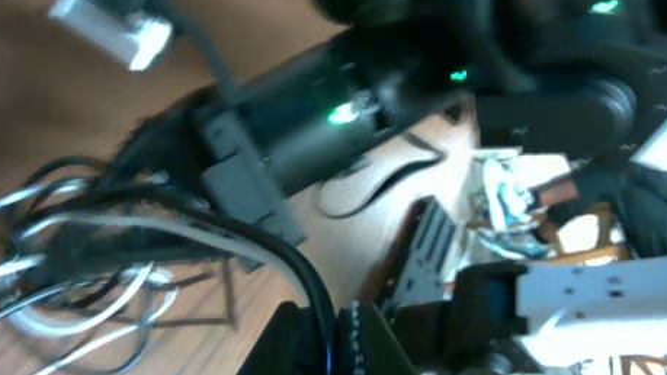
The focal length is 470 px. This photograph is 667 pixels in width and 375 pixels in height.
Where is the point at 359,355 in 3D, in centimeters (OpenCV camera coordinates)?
(0.4, 2.5, 7.2)

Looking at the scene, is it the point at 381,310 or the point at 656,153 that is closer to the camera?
the point at 656,153

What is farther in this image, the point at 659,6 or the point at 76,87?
the point at 76,87

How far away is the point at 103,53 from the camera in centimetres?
36.7

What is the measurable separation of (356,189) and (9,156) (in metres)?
0.337

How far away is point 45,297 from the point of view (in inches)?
11.26

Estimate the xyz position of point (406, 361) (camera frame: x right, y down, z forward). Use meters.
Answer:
(0.011, 0.025, 0.070)

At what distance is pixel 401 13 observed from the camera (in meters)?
0.180

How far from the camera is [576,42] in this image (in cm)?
16.4

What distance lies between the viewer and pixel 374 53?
19.6cm

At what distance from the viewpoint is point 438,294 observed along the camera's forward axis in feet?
1.775

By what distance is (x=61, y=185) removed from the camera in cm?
30.4

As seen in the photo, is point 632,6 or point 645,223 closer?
point 632,6

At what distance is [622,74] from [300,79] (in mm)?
122

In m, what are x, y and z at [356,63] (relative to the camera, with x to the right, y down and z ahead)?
(0.010, -0.052, 0.197)

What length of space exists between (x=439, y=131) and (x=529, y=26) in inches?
21.80

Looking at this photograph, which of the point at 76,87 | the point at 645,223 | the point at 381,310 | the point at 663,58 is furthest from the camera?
the point at 645,223

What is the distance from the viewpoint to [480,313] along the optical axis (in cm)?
37.1

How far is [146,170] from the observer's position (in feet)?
0.633

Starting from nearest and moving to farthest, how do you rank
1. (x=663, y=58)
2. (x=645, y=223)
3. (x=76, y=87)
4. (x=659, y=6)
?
(x=663, y=58)
(x=659, y=6)
(x=76, y=87)
(x=645, y=223)

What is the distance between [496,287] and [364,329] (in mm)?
327

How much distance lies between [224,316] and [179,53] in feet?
0.766
